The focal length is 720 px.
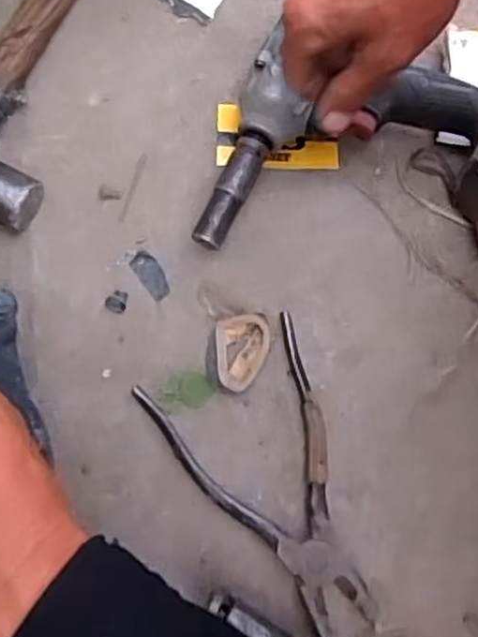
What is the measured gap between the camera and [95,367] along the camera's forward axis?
47.6 cm

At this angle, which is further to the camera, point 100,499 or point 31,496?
point 100,499

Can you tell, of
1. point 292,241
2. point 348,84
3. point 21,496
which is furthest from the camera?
point 292,241

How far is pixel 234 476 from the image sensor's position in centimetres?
47.1

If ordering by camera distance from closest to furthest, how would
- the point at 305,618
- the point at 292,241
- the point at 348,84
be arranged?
the point at 348,84 → the point at 305,618 → the point at 292,241

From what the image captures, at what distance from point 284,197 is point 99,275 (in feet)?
0.463

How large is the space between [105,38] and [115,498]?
32.8cm

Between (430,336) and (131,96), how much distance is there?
27.1 centimetres

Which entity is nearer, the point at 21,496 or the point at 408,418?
the point at 21,496

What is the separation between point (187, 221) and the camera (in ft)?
1.639

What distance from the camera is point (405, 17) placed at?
344 mm

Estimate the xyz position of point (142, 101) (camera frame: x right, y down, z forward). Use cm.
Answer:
(-7.1, -16.0, 51.5)

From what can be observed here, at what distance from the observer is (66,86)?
51.3 centimetres

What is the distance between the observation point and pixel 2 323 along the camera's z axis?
0.374 m

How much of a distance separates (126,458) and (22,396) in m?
0.108

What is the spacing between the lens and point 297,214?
0.507 metres

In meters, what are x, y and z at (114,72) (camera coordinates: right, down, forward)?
(-0.093, -0.183, 0.517)

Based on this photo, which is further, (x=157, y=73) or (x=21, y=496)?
(x=157, y=73)

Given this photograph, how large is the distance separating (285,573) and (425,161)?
29.1cm

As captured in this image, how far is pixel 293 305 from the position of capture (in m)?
0.493

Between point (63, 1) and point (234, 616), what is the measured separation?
0.422m

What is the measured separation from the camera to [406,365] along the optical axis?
49.0 centimetres

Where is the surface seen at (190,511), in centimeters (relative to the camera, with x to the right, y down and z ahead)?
(-3.1, 11.7, 46.6)
